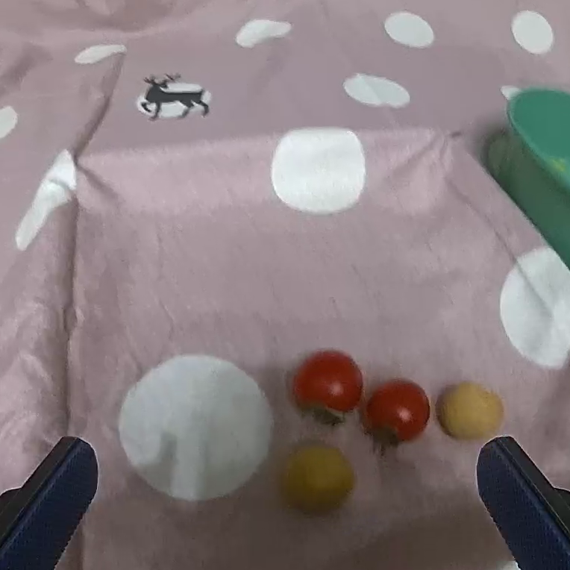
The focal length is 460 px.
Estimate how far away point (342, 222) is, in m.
0.290
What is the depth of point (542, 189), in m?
0.239
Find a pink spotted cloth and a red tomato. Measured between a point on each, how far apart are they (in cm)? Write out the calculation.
Pink spotted cloth: at (174, 152), depth: about 28.1 cm
Red tomato: at (328, 384), depth: about 18.7 cm
Offset in the image plane: about 16.0 cm
Depth offset = 28.1 - 18.7 = 9.4 cm
Straight-line distance = sqrt(offset in the image plane^2 + depth offset^2) = sqrt(16.0^2 + 9.4^2) = 18.6 cm
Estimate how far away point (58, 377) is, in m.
0.178
